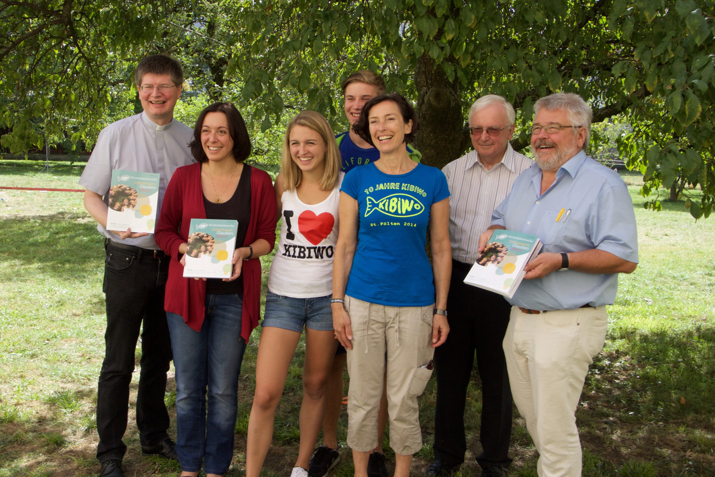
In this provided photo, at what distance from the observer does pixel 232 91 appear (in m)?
10.2

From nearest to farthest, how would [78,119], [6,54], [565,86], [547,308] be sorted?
1. [547,308]
2. [565,86]
3. [6,54]
4. [78,119]

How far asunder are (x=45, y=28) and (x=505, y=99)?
4.99 meters

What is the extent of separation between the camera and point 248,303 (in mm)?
3062

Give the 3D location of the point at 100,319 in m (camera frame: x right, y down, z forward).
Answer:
(-3.09, 0.97, 6.65)

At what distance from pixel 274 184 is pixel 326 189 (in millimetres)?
360

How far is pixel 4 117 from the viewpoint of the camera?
5.77m

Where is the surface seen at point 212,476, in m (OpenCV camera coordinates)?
(-0.84, 1.38, 3.21)

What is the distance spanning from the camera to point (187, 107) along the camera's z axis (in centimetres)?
1086

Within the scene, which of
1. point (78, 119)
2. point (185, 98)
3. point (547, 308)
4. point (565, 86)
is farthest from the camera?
point (185, 98)

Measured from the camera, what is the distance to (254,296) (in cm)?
309

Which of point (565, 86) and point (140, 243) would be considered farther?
point (565, 86)

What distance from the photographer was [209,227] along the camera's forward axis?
9.43 ft

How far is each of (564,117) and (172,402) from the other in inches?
146

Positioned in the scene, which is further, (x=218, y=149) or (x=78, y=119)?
(x=78, y=119)

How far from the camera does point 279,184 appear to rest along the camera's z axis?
3.21m

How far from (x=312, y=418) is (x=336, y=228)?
114 centimetres

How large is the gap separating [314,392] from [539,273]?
58.9 inches

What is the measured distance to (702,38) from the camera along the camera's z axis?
2.66 m

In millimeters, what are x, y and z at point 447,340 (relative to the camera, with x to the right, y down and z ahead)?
(550, 628, 3393)

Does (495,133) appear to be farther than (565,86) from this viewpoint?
No

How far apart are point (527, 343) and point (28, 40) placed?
628 centimetres

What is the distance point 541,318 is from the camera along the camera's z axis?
2662mm
